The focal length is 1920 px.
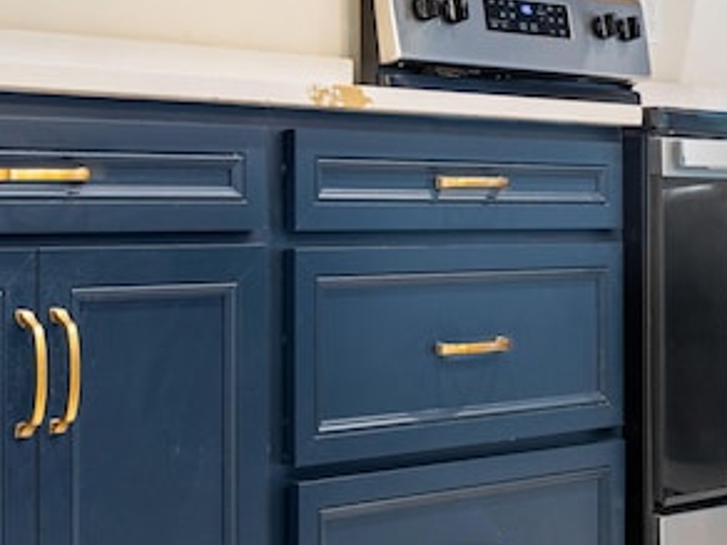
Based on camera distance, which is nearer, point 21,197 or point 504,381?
point 21,197

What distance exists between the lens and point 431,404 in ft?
8.79

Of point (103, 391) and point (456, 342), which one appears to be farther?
point (456, 342)

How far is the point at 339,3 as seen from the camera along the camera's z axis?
3.25m

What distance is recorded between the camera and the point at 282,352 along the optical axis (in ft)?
8.20

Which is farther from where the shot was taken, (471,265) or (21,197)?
(471,265)

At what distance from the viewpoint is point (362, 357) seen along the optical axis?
2.59 meters

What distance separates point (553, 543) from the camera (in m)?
2.88

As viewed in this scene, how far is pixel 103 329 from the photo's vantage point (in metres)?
2.28

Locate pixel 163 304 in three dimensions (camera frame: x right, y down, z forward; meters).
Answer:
(-0.24, 0.04, 2.34)

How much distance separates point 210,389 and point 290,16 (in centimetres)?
97

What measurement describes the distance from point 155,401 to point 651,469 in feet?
3.15

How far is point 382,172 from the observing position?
2.62 m

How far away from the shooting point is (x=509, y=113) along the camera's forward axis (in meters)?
2.78

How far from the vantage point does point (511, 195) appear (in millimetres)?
2811

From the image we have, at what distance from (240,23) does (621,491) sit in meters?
0.96

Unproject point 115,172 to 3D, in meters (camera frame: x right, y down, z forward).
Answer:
(-0.29, -0.12, 2.29)

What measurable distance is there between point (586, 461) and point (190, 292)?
2.68 ft

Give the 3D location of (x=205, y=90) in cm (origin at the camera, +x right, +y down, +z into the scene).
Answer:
(-19, -22, 237)

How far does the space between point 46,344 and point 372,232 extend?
22.0 inches

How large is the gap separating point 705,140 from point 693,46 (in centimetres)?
97
